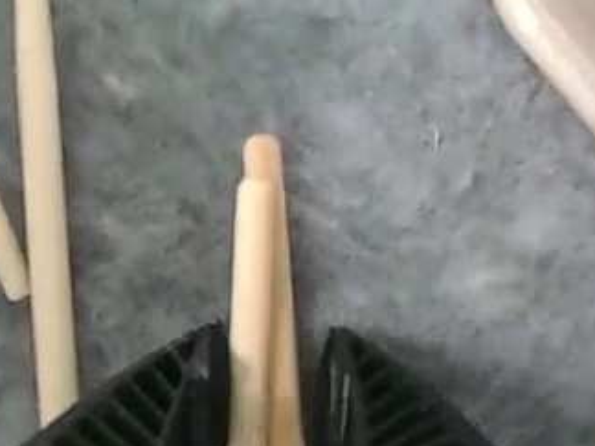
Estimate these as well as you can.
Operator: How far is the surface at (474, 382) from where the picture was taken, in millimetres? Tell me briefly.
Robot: Depth: 123 mm.
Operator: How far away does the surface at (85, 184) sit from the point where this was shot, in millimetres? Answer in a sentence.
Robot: Its depth is about 128 mm.
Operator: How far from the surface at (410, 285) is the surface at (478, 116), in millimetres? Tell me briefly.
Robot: About 28 mm, straight-line.
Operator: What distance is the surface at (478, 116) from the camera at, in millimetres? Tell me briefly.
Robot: 127 mm from the camera.
